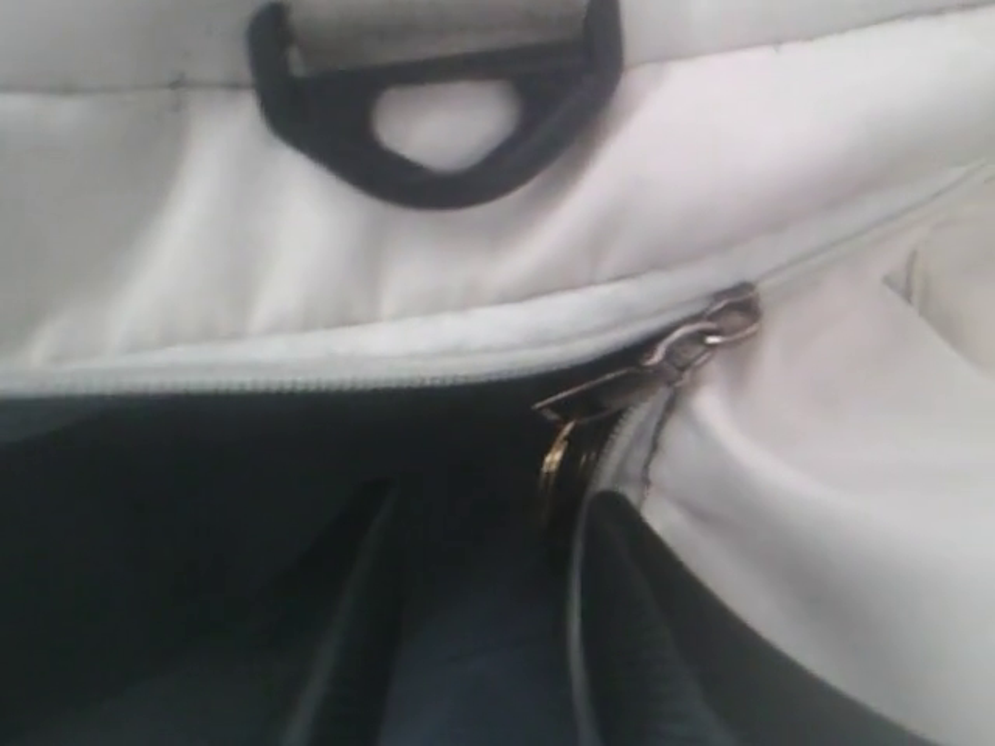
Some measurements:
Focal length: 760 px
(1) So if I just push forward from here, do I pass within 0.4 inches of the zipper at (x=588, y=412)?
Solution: No.
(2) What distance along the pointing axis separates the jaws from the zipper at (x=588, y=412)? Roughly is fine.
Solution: 2 centimetres.
